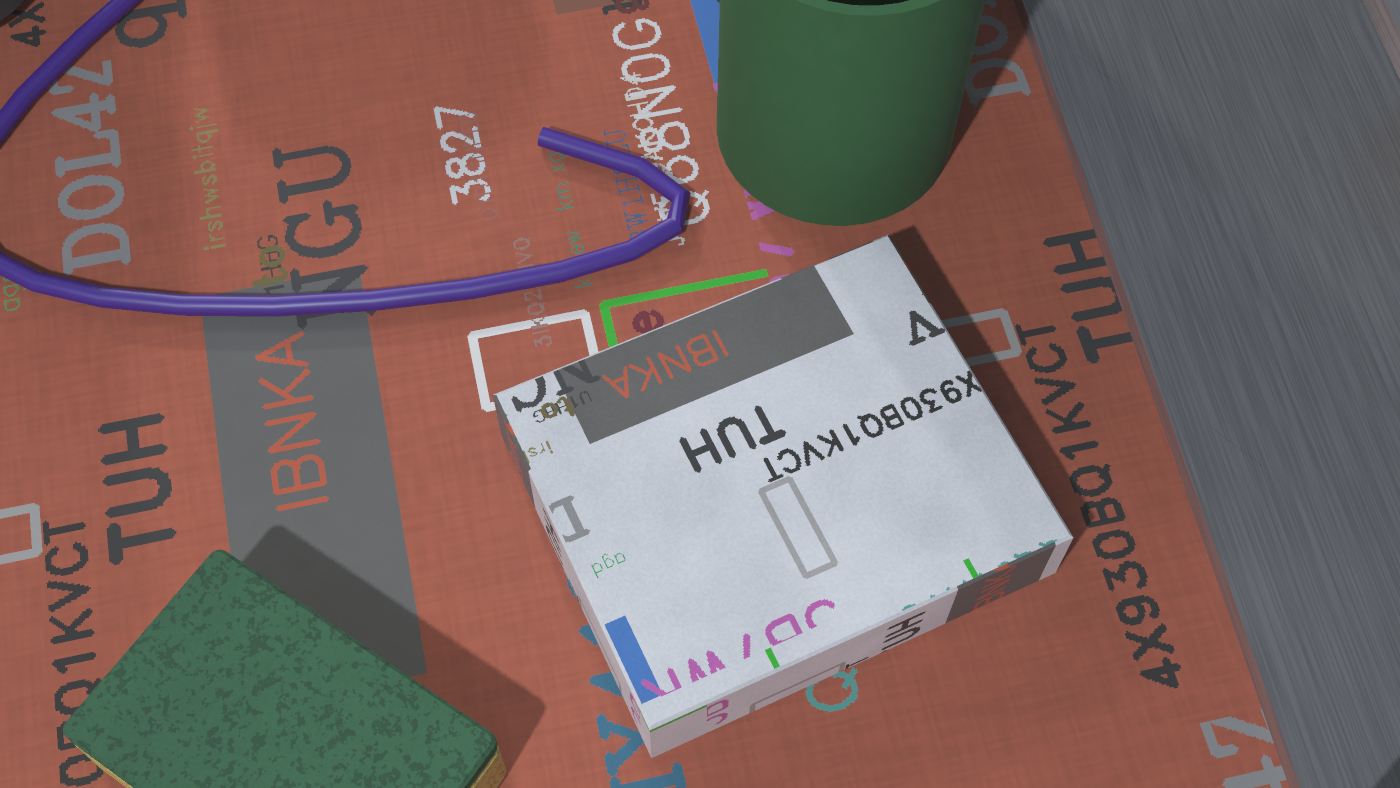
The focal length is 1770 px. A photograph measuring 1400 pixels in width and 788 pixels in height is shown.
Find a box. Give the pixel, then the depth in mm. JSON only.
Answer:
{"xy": [776, 490], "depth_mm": 440}

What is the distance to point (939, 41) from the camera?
44.1 cm

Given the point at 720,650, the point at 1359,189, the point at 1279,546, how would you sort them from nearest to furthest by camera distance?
1. the point at 720,650
2. the point at 1279,546
3. the point at 1359,189

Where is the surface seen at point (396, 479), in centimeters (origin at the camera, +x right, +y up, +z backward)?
(-8.0, -2.3, -46.9)

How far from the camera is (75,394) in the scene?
480mm

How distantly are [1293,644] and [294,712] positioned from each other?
24.5 centimetres

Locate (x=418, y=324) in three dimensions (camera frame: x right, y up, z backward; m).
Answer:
(-0.078, 0.019, -0.490)

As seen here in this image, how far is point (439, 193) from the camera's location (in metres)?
0.510

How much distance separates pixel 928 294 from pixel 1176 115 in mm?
94

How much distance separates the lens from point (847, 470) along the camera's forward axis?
17.43 inches

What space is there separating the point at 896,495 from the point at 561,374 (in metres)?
0.091

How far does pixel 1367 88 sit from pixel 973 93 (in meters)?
0.115

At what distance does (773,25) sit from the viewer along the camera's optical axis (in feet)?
1.438

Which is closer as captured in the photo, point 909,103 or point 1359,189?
point 909,103

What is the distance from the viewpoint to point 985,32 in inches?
21.18

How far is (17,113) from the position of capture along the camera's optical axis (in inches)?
20.33

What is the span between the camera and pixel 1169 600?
455mm
